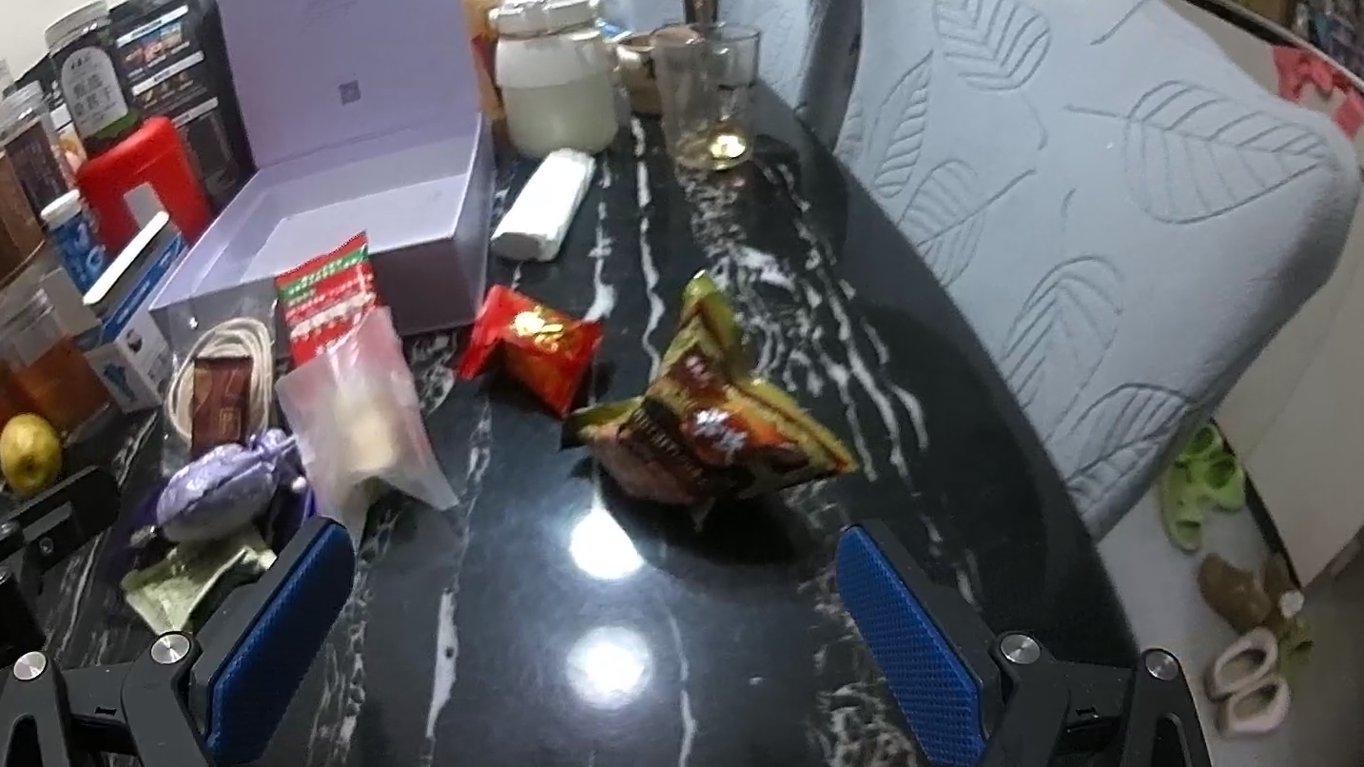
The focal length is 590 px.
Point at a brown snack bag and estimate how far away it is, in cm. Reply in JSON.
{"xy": [711, 431], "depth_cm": 18.2}
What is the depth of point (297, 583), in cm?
8.5
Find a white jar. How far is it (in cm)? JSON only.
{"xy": [557, 62], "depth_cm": 42.1}
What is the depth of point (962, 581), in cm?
17.9
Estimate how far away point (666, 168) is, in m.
0.462
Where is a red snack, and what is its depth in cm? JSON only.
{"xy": [547, 345], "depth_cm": 27.0}
